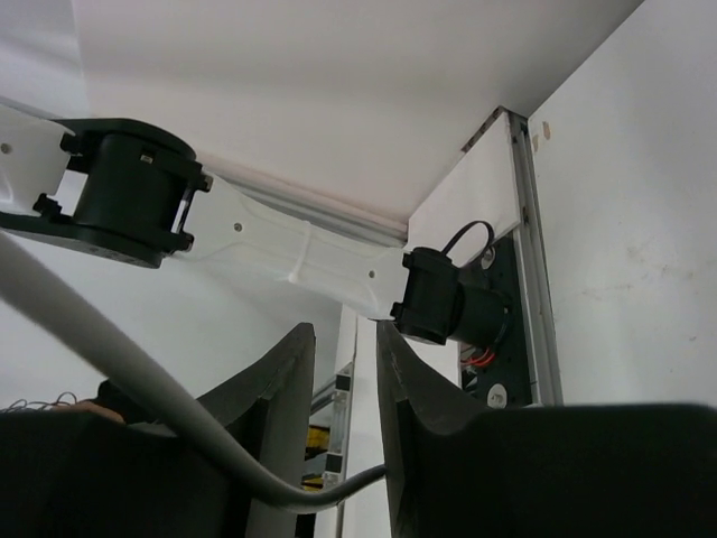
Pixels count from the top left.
depth of the spot at pixel [448, 174] (cm): 72
depth of the spot at pixel [18, 46] (cm): 60
depth of the spot at pixel [598, 343] (cm): 35
depth of the spot at pixel [401, 507] (cm): 6
